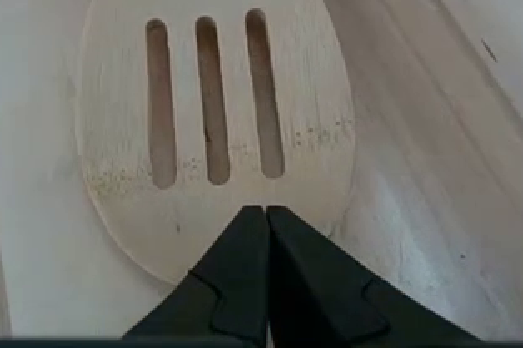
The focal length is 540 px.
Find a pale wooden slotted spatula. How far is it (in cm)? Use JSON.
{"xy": [217, 124], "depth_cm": 11.5}
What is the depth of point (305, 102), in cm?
11.1
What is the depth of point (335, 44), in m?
0.115
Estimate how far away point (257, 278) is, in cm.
7.2
